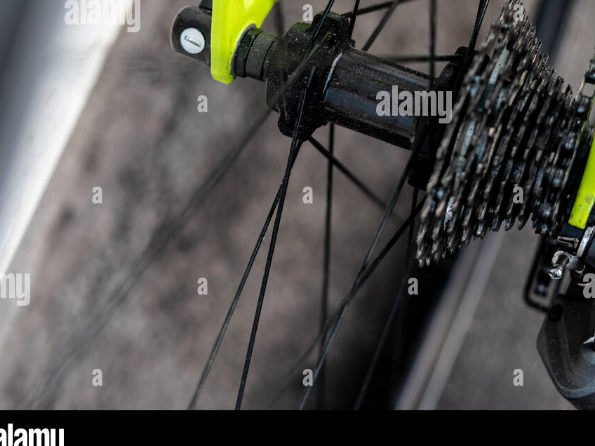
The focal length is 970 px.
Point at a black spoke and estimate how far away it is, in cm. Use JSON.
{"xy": [273, 242], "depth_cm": 36.6}
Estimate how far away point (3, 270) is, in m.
0.494
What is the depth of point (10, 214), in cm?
49.6
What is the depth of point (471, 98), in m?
0.307
